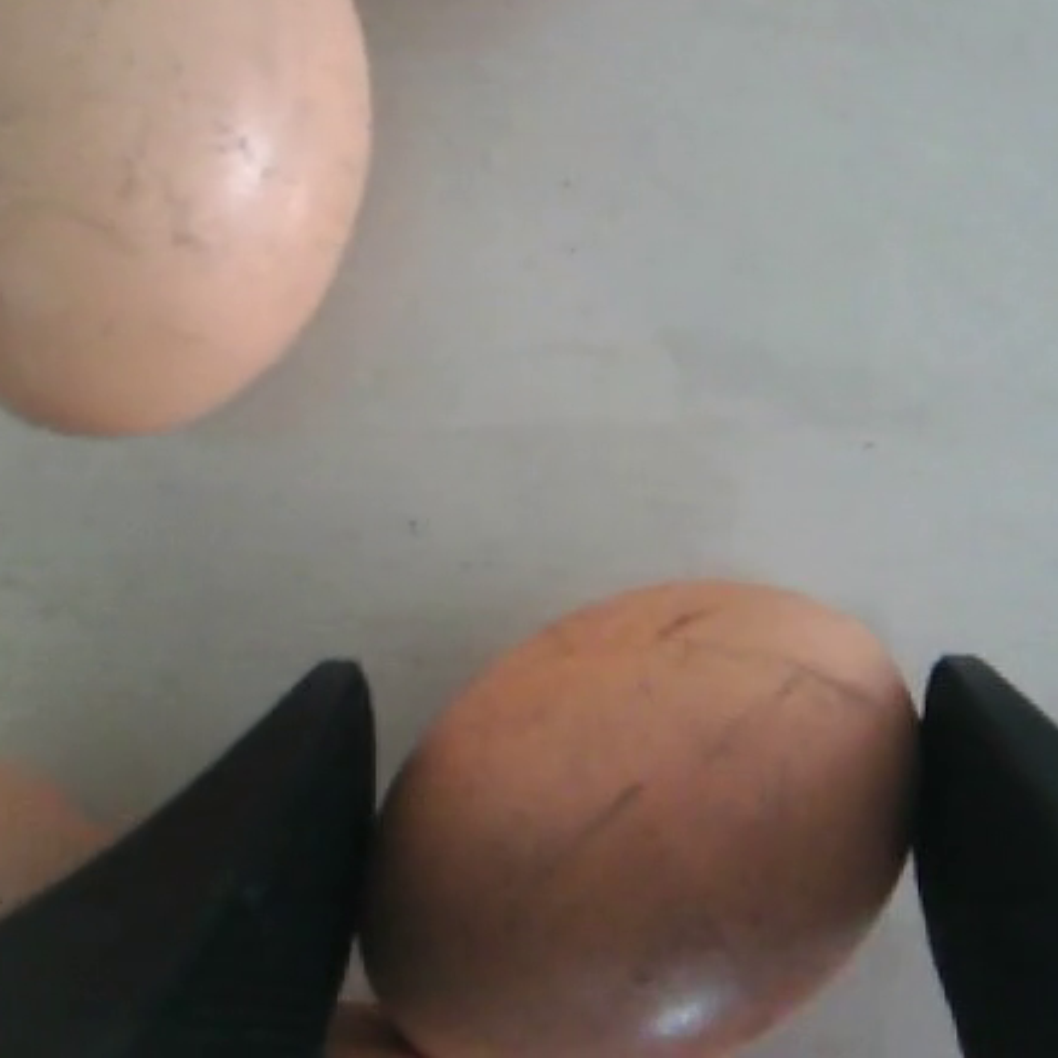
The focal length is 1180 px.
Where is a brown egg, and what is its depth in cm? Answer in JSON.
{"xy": [644, 835], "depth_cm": 9.9}
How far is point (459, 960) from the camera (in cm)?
9.8
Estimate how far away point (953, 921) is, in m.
0.076
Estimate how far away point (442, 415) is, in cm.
14.7
